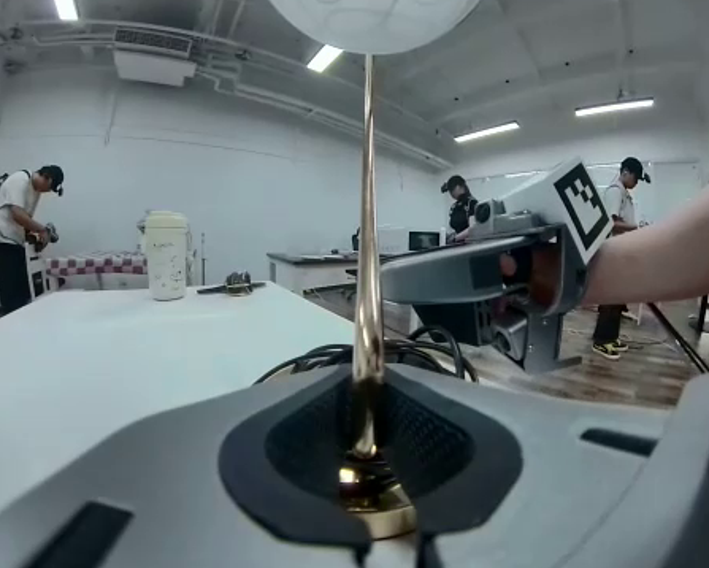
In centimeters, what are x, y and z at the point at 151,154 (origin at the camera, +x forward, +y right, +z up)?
(218.1, -253.1, 150.3)

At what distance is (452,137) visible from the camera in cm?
381.5

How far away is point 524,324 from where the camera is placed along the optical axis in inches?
5.78

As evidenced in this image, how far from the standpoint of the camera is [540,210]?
0.445 ft

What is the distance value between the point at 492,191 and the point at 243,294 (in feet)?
17.975

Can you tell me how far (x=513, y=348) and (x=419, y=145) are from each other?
5627 millimetres

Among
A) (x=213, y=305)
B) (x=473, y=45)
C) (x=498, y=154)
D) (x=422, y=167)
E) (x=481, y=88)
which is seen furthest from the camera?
(x=422, y=167)

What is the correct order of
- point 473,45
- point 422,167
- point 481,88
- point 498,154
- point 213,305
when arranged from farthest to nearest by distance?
1. point 422,167
2. point 498,154
3. point 481,88
4. point 473,45
5. point 213,305

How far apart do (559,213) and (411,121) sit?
5.333m

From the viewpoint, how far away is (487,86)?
3011 millimetres

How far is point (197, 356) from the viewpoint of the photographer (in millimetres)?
255

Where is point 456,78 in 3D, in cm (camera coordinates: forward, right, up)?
(294.5, 170.1, 341.0)

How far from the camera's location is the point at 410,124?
4328 mm

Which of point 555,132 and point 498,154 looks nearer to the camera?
point 555,132

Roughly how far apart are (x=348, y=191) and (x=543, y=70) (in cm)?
397.3

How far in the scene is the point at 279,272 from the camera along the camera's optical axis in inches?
139.68

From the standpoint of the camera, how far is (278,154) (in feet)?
10.393

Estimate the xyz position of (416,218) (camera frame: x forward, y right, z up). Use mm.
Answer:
(5253, 1429, 1507)

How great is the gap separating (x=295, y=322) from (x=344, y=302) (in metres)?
2.999

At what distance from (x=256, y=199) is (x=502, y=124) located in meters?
4.035

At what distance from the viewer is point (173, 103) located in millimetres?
2139

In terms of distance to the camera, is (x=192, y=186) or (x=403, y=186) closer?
(x=192, y=186)

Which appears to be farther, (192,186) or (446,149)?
(446,149)
